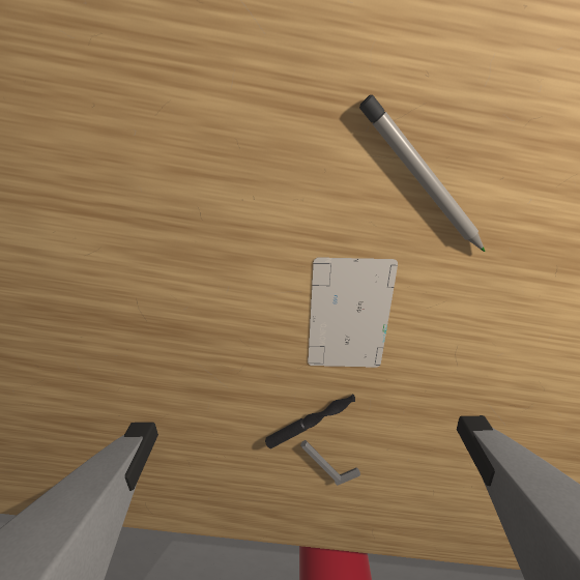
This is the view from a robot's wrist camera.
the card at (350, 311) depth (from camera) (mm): 235
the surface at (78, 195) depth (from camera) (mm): 204
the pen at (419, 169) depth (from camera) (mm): 186
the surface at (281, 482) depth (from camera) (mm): 318
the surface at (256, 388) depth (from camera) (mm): 268
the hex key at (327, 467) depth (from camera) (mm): 300
